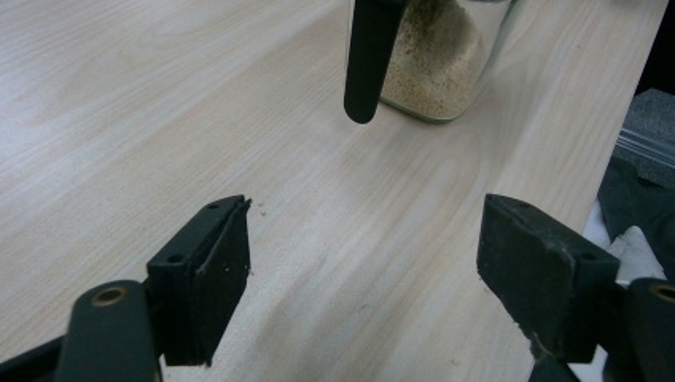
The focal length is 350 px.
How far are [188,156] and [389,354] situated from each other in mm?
124

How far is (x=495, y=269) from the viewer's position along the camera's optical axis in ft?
0.29

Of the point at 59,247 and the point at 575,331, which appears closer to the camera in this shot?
the point at 575,331

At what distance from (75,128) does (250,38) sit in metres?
0.11

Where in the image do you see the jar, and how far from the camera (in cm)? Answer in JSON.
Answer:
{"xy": [433, 54], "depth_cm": 15.2}

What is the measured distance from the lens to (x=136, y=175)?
15.7 cm

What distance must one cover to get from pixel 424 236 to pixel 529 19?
200 mm

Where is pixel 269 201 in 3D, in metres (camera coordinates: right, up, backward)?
(-0.030, -0.004, -0.153)

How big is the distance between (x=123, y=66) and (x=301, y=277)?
0.17 metres

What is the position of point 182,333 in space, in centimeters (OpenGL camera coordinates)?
(-3.0, -2.8, -6.7)

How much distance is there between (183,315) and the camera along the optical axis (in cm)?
6.6

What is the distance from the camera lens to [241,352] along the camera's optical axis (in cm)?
11.9

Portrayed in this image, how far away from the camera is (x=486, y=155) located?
0.17 meters

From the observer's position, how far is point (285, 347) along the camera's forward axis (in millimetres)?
120

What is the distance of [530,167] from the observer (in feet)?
0.56

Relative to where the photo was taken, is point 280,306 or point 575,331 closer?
point 575,331

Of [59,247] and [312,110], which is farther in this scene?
[312,110]

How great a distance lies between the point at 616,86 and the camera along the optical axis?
0.686 feet
